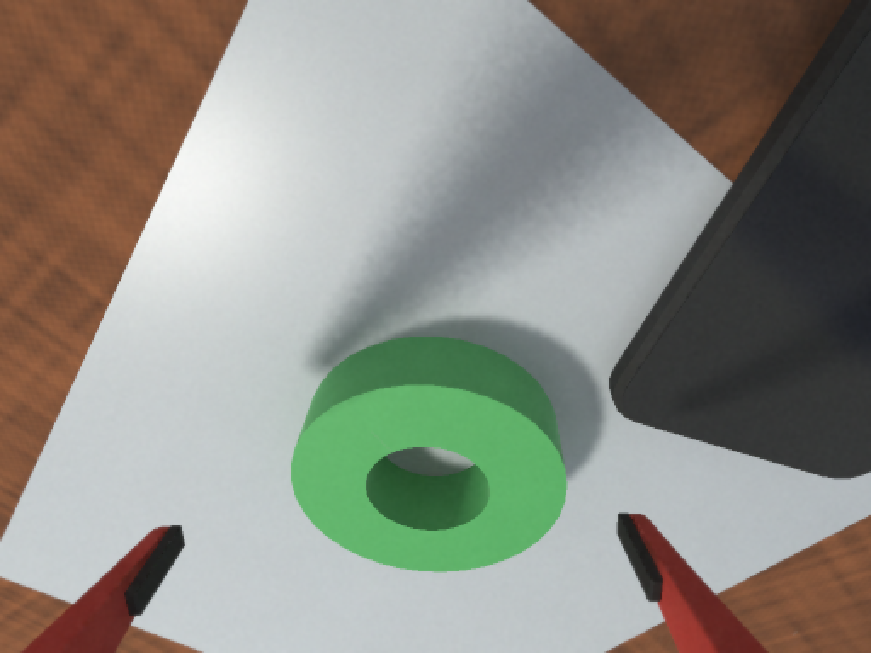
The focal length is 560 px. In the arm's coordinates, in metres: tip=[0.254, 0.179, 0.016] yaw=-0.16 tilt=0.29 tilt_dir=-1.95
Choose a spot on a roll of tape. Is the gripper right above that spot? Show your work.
Roll of tape: pixel (439, 412)
Going straight down, the gripper lands at: (415, 404)
Offset right in the image ≈ 0.009 m
Offset up in the image ≈ 0.015 m
Image right, in the arm's axes = (cos(yaw), sin(yaw)) = (cos(-0.16), sin(-0.16)) = (0.987, -0.159)
Image up, in the arm's axes = (-sin(yaw), cos(yaw)) = (0.159, 0.987)
Move = offset right × image right + offset up × image up = 0.009 × (0.987, -0.159) + 0.015 × (0.159, 0.987) = (0.011, 0.013) m
Target = tip + move = (0.254, 0.179) + (0.011, 0.013) = (0.265, 0.192) m
Length of the move = √(0.011² + 0.013²) = 0.017 m
Lined up (within 0.02 m)? 0.017 < 0.02, so yes
